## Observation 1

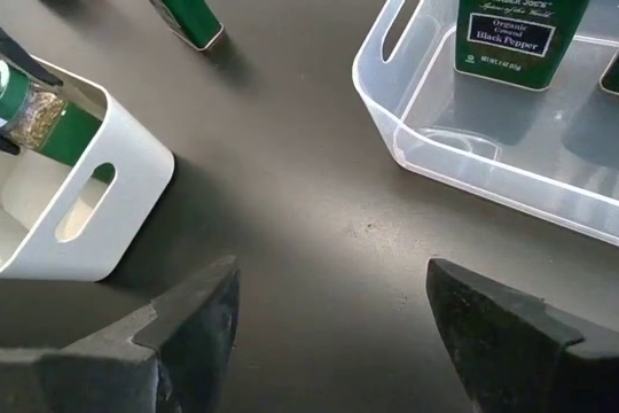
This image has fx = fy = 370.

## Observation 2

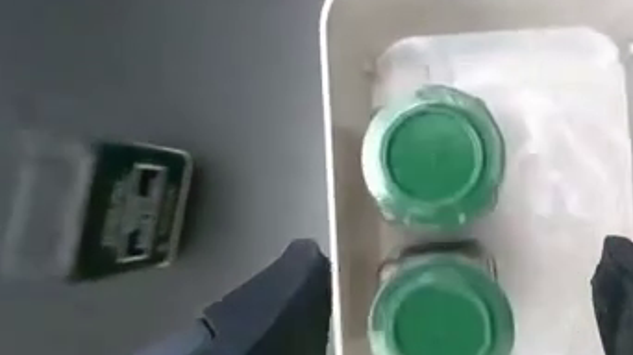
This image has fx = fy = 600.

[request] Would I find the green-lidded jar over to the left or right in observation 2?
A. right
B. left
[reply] A. right
